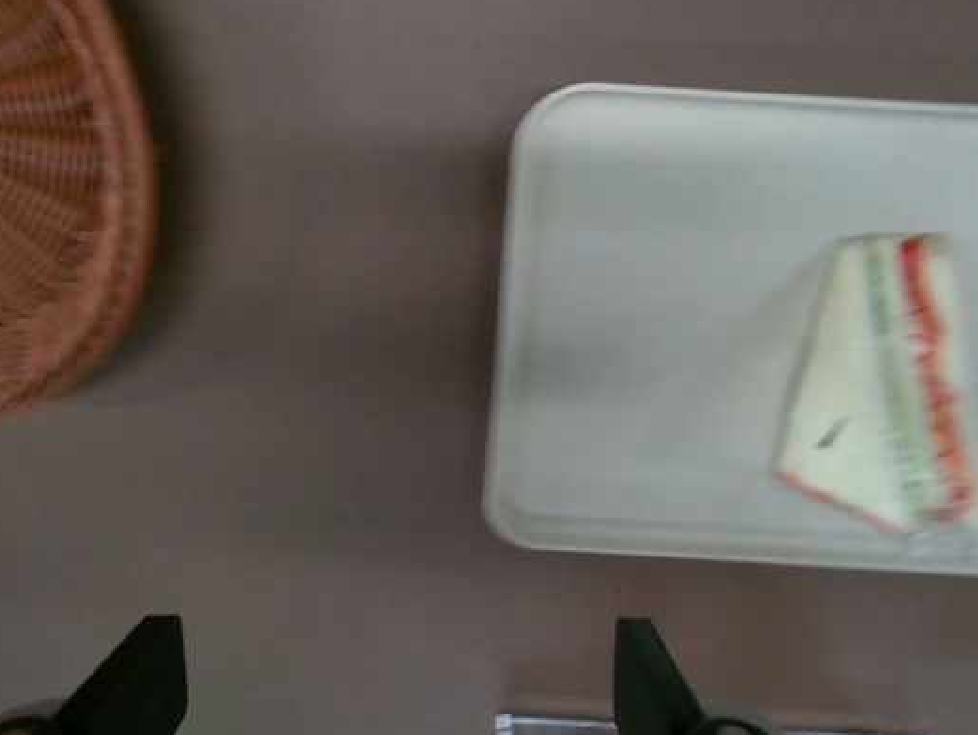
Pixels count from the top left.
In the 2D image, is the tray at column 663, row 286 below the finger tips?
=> No.
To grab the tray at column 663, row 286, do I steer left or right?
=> Hmm, right.
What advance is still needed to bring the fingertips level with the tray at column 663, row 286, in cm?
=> 23.0 centimetres forward.
